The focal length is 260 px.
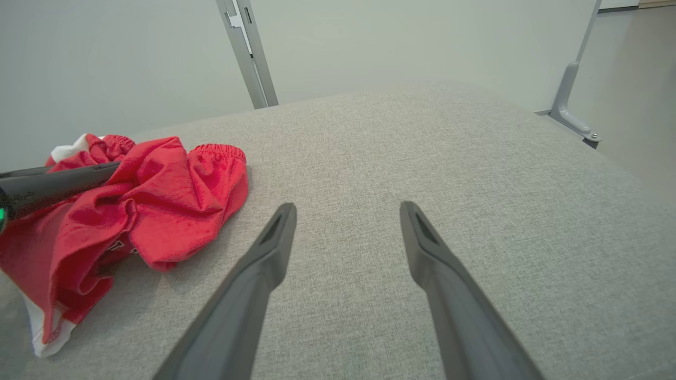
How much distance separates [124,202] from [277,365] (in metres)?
0.16

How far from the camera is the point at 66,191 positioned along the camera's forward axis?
0.581ft

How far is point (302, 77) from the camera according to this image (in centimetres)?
74.9

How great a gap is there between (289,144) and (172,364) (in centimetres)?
28.9

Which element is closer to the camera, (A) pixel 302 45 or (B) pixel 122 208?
(B) pixel 122 208

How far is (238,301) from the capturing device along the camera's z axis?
6.4 cm

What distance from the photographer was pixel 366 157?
0.28 meters

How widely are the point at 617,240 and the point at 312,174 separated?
258mm

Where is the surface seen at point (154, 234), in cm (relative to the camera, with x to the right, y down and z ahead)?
(-13.1, 3.2, 18.4)

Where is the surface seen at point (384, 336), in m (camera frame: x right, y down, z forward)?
(0.030, 0.092, 0.160)

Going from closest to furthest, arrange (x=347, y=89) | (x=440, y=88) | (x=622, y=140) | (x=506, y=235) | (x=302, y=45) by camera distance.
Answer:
(x=506, y=235) → (x=440, y=88) → (x=302, y=45) → (x=347, y=89) → (x=622, y=140)

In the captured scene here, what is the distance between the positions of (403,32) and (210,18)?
50.2 cm

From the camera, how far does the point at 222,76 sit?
70.8cm

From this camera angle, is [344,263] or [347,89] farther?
[347,89]

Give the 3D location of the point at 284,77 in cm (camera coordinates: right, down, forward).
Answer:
(-14.8, -32.0, 74.4)

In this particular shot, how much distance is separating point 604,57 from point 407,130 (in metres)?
1.24

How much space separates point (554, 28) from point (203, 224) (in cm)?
105.9

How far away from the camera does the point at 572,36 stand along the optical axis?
2.490ft

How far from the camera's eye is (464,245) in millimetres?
195

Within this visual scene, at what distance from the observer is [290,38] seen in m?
0.68

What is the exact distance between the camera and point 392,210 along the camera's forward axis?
0.735 feet

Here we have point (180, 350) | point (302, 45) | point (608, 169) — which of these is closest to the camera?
point (180, 350)

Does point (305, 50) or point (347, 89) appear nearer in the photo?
point (305, 50)
